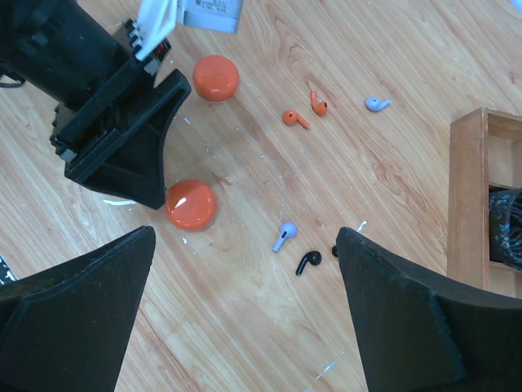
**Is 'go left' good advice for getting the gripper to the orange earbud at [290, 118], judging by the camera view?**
no

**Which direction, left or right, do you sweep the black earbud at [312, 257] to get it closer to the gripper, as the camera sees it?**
left

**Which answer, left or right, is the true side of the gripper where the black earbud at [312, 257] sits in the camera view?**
right

